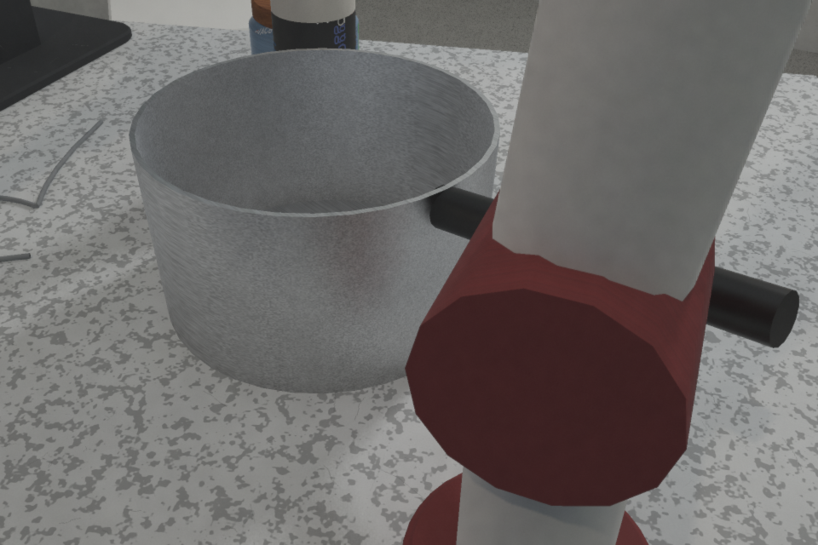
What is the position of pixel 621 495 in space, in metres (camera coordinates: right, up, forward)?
(0.060, -0.062, 0.235)

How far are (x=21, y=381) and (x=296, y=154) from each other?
0.229m

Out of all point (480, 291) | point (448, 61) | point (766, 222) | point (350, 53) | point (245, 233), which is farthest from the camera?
point (448, 61)

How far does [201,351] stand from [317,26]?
9.73 inches

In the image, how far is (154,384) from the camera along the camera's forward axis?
0.456m

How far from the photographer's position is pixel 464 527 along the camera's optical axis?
12.16 inches

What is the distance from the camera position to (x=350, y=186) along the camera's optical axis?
596mm

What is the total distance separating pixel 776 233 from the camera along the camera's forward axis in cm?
58.7

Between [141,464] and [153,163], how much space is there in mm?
173

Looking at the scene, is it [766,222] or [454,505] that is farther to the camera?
[766,222]

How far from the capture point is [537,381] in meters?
0.223

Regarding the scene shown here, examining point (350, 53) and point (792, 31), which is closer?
point (792, 31)

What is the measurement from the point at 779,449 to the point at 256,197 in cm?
36.1

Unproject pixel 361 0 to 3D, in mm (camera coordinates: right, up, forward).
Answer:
(-187, 1077, 3325)

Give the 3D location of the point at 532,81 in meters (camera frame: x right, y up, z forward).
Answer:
(0.030, 0.046, 0.204)

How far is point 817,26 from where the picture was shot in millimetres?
2935

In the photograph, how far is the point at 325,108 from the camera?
1.845 feet

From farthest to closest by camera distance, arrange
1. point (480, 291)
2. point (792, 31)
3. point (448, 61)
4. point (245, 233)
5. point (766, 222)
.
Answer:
1. point (448, 61)
2. point (766, 222)
3. point (245, 233)
4. point (480, 291)
5. point (792, 31)

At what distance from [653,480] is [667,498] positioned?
19.0 centimetres

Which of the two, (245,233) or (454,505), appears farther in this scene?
(245,233)

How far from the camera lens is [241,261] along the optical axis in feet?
1.323

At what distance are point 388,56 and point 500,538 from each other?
339 mm

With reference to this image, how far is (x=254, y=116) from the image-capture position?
550 mm
